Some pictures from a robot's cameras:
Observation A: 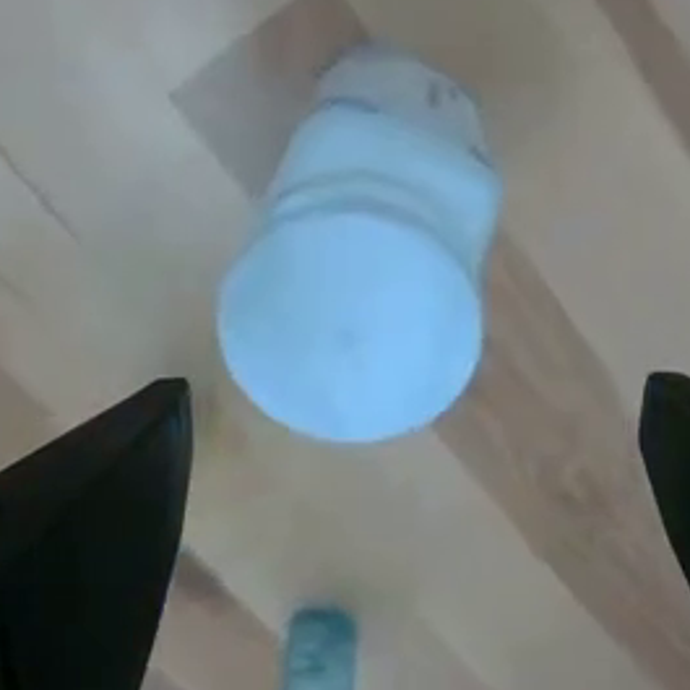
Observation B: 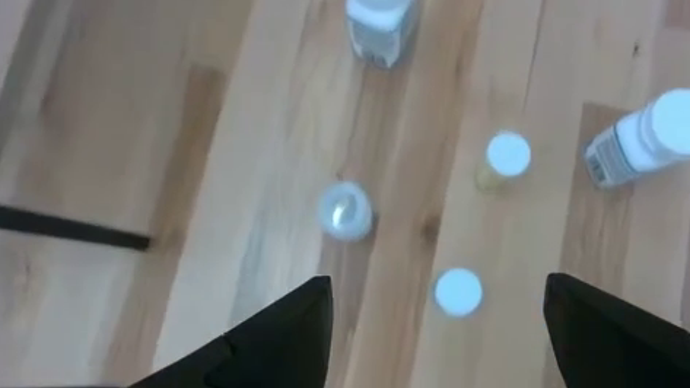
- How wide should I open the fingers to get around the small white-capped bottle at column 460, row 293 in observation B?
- My estimate is 2.8cm.
